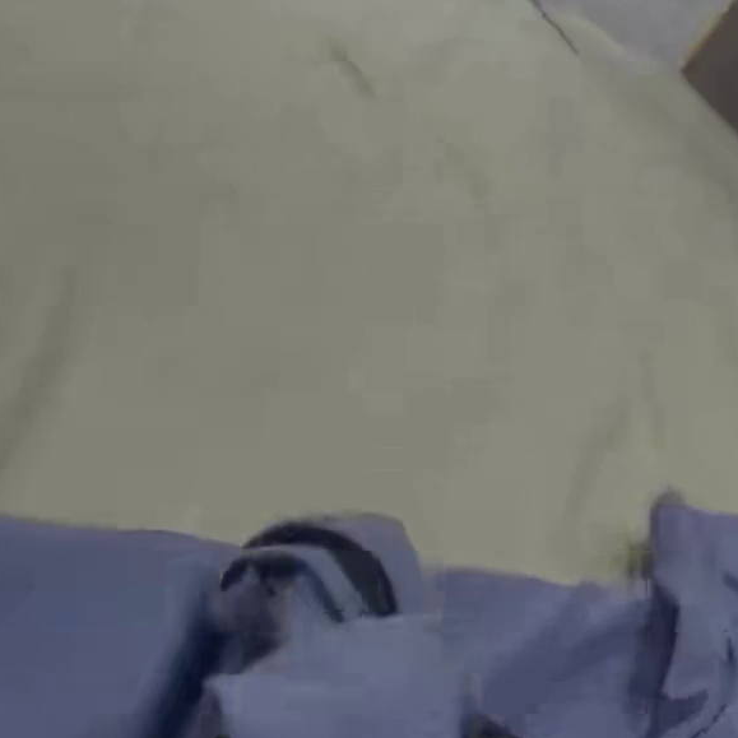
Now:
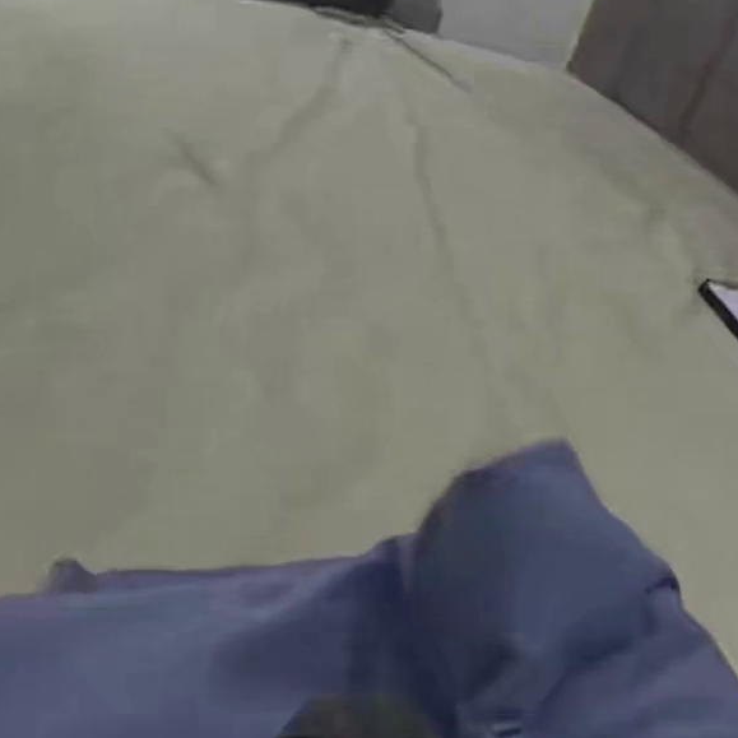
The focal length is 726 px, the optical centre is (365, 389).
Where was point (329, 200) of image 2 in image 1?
[465, 138]
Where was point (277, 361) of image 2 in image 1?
[411, 284]
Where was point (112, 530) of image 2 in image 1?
[235, 422]
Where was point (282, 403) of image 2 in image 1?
[414, 329]
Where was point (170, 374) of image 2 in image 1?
[305, 270]
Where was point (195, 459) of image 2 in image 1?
[326, 365]
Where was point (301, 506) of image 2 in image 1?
[427, 440]
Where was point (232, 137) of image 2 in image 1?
[374, 51]
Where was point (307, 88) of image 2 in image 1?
[445, 24]
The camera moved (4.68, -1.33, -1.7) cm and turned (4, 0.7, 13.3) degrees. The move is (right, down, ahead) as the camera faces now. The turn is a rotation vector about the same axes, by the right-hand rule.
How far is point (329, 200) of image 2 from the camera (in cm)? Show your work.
Match in image 1: (465, 138)
Lens distortion: too large to triangulate
Estimated depth ~ 46.6 cm
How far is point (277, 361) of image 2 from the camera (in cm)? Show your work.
Match in image 1: (411, 284)
Lens distortion: small
Corrected for the turn = (411, 284) rotated by (-4, -0.7, -13.3) degrees = (383, 328)
Shift in x = 383 - 277 = 106 px
Pixels from centre = 383 - 365 = 18 px
Depth = (focal length * move right - pixels from centre * move ahead) / shift = (726 * 4.68 - 18 * (-1.7)) / 106 = (3397.68 - (-30.6)) / 106 = 3428.28 / 106 = 32.3 cm
